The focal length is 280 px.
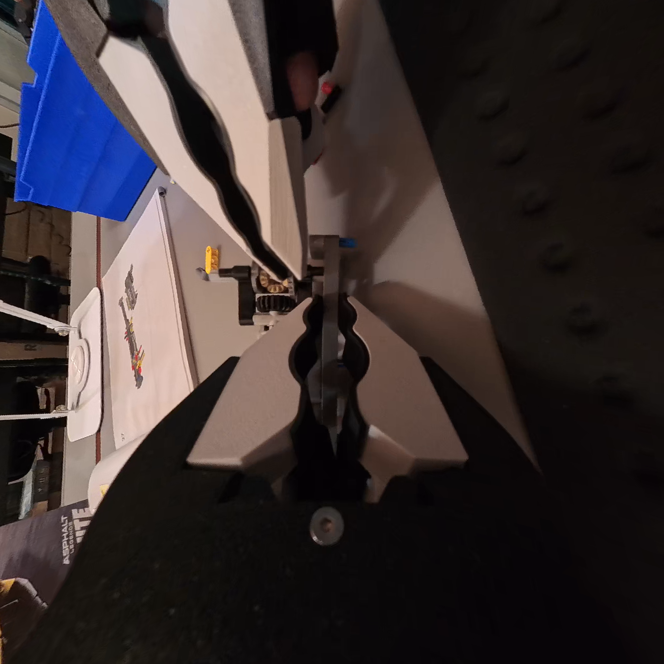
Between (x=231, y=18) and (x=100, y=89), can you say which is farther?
(x=100, y=89)

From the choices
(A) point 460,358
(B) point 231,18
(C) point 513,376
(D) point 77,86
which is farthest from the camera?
(D) point 77,86

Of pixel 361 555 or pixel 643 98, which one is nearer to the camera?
pixel 361 555

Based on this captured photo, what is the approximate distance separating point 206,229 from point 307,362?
0.220 meters

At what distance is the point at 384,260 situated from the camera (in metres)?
0.151

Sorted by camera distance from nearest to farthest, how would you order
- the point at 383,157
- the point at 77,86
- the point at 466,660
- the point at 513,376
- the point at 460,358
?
1. the point at 466,660
2. the point at 513,376
3. the point at 460,358
4. the point at 383,157
5. the point at 77,86

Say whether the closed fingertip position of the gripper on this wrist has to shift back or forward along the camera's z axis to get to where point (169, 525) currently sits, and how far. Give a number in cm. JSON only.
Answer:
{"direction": "back", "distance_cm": 10.0}

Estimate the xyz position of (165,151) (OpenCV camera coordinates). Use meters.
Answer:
(-0.068, -0.074, 0.114)

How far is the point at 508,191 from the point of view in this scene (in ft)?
0.334

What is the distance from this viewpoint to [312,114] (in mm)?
124

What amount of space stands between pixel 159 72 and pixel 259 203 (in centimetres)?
5.1

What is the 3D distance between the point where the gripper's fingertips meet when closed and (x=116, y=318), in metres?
0.371

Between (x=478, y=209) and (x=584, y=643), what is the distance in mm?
118

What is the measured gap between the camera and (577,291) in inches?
3.46

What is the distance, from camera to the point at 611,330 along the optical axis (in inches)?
3.24

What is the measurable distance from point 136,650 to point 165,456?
0.033 metres

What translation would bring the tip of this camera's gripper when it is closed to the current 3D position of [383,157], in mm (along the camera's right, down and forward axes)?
(29, -83, 3)

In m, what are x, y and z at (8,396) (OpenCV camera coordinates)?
(-1.468, 0.294, 1.262)

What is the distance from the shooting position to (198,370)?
25.2 centimetres

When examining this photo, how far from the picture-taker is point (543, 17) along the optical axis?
0.098m

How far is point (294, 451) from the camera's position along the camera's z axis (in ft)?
0.229

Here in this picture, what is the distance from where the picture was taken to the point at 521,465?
0.064 metres

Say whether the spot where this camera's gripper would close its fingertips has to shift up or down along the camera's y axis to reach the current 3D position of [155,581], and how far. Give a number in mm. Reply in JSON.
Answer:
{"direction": "down", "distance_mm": 53}

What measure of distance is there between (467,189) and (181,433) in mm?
132

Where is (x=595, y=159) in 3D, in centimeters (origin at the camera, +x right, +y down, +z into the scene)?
(8.3, -5.4, 8.7)

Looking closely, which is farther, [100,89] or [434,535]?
[100,89]

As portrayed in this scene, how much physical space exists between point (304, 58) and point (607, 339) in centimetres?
12.8
